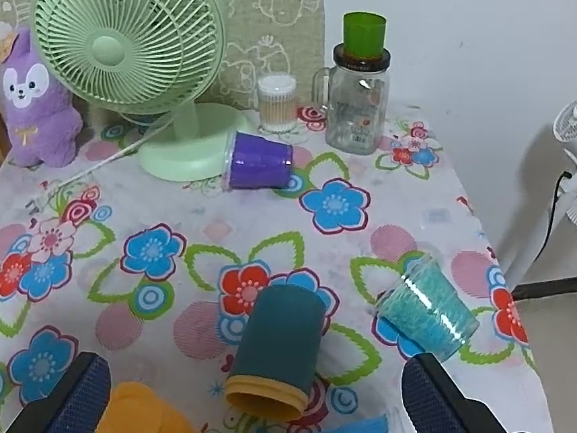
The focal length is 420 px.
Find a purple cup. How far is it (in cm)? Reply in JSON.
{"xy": [259, 161], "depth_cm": 47.4}
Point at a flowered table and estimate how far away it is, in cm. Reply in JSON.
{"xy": [151, 298], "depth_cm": 42.0}
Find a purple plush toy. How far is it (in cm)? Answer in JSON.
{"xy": [33, 99], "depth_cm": 51.6}
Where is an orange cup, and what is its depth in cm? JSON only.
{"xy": [146, 432], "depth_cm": 25.3}
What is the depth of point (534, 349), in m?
1.06
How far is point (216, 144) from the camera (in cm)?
55.3
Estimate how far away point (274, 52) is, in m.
0.58
